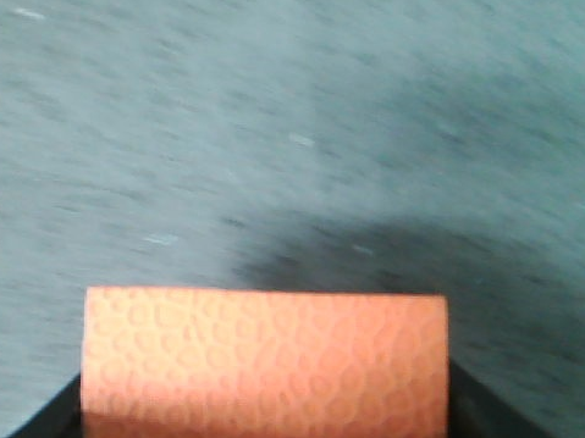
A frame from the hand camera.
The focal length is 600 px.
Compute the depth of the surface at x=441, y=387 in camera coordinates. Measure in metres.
0.091
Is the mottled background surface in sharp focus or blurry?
Blurry
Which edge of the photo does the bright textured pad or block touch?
The bottom edge
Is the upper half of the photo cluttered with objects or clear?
It is clear, showing only a mottled surface.
